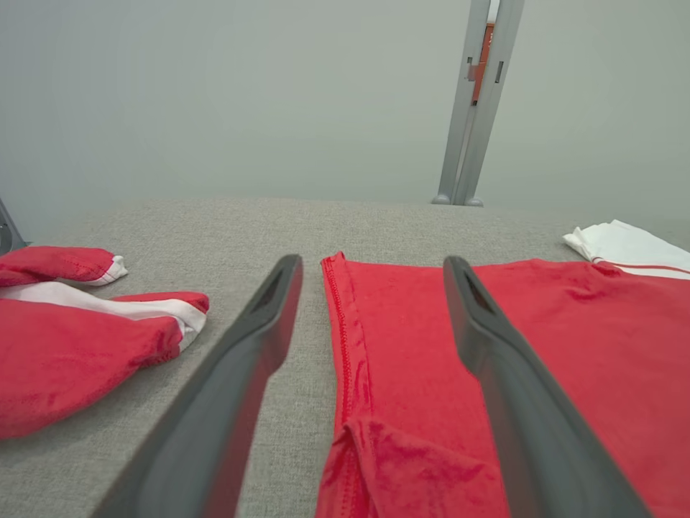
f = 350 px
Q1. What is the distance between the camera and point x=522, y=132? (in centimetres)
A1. 63.4

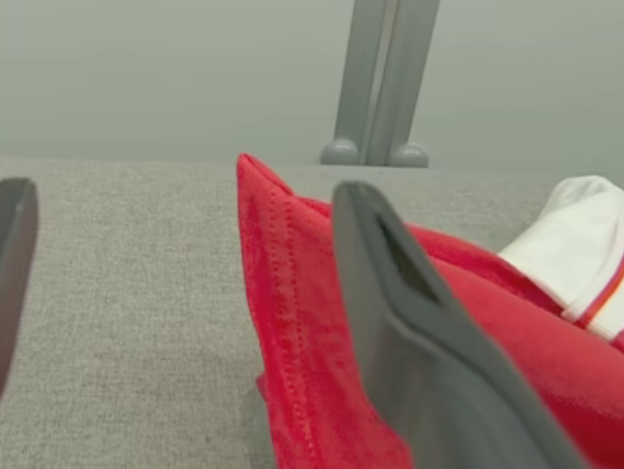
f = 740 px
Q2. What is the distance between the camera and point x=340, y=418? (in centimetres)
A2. 22.9

